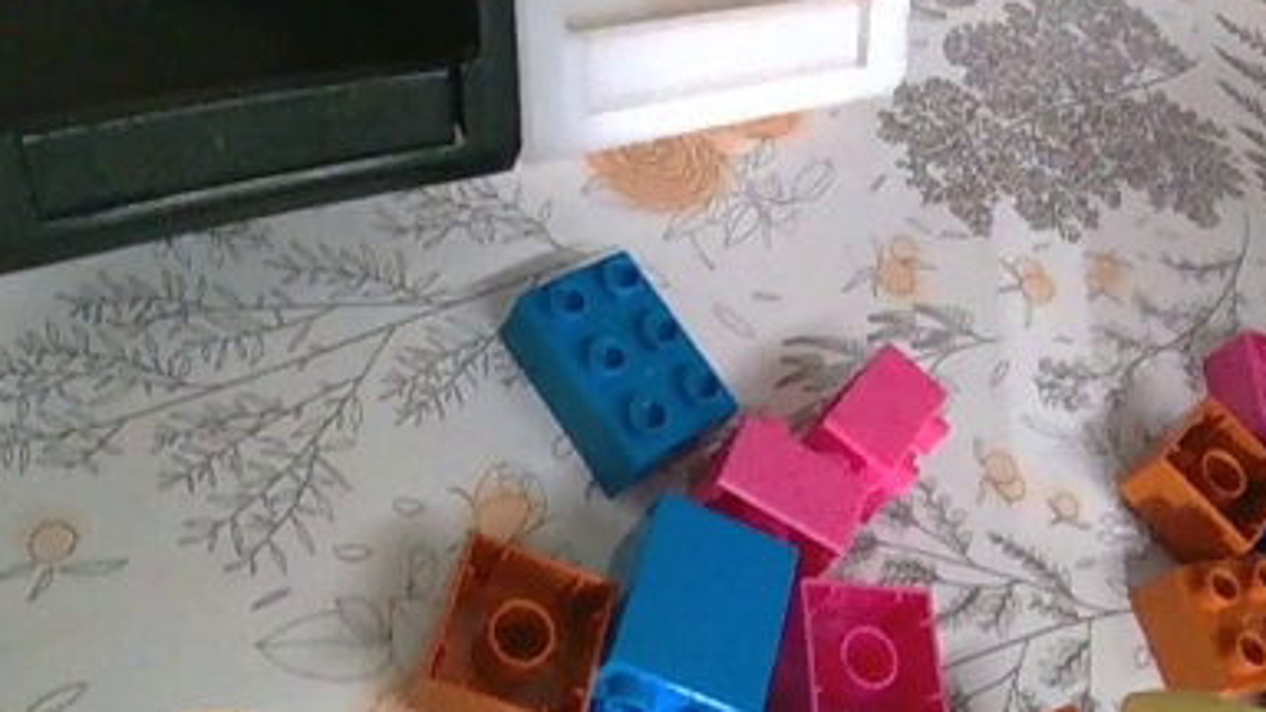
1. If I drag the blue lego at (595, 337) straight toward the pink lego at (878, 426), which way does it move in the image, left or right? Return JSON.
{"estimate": "right"}
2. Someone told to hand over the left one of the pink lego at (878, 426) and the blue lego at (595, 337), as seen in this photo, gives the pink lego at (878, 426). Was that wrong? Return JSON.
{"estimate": "yes"}
